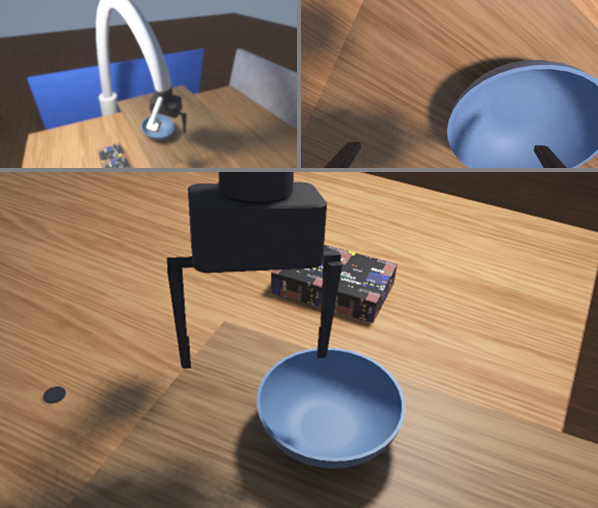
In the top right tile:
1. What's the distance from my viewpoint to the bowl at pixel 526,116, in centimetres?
It's 20.0 cm away.
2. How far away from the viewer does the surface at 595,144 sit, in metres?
0.166 m or so.
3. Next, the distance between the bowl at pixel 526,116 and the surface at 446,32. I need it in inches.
Best guess: 4.6 in.
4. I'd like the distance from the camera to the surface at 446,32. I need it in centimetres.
It's roughly 16.1 cm from the lens.
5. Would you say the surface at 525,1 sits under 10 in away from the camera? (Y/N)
Y
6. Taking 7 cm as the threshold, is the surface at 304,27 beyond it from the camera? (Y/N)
Y
